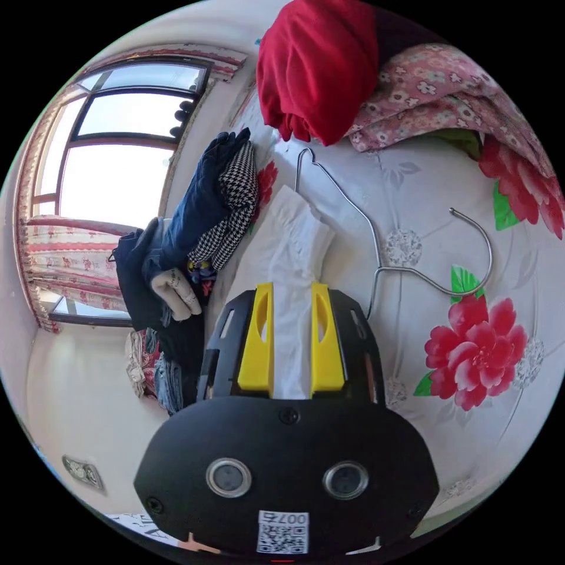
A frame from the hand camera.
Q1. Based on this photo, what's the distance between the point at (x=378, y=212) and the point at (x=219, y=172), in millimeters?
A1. 332 millimeters

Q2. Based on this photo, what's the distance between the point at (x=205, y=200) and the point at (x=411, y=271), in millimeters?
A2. 330 millimeters

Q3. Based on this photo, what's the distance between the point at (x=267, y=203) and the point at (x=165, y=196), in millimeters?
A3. 1759 millimeters

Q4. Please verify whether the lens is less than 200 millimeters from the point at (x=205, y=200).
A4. no

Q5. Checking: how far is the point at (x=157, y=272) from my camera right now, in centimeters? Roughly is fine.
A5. 47 centimeters

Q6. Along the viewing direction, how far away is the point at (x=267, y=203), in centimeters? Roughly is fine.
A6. 33 centimeters

